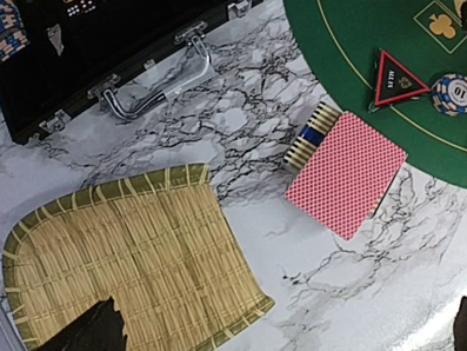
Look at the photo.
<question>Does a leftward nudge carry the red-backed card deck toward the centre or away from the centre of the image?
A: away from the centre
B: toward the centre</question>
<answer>B</answer>
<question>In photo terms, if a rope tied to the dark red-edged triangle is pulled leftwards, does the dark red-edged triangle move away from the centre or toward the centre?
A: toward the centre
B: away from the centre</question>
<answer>A</answer>
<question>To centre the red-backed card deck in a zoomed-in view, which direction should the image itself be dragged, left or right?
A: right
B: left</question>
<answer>B</answer>
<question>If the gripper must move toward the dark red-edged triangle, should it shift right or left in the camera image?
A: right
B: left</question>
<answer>A</answer>
